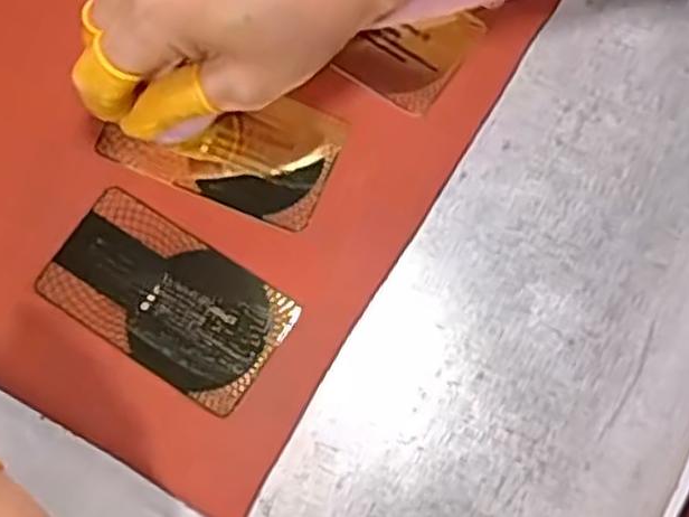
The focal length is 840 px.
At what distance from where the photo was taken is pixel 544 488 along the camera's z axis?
0.951 feet

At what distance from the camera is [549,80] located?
335mm

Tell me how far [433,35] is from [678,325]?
14.1cm

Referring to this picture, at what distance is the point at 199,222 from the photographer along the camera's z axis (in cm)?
30.7

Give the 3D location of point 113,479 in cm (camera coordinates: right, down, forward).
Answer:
(-8.0, 7.6, 28.8)

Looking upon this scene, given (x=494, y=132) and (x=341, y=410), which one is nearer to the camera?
(x=341, y=410)

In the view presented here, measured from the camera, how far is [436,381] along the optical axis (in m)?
0.300

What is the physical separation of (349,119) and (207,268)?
3.07 inches

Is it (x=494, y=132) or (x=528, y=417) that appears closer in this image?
(x=528, y=417)

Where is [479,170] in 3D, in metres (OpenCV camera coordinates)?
(0.051, -0.033, 0.323)

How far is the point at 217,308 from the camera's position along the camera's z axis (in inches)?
11.69

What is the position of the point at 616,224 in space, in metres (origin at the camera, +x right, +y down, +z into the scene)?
(0.101, -0.013, 0.318)

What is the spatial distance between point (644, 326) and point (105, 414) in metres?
0.194

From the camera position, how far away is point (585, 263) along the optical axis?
0.314m

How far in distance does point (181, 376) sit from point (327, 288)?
2.36 inches

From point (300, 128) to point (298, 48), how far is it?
1.87 inches

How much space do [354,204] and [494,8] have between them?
9.8cm

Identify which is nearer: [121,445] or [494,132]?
[121,445]

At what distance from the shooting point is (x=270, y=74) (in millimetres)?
280

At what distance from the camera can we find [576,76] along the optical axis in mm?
335

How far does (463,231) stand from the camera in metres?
0.316
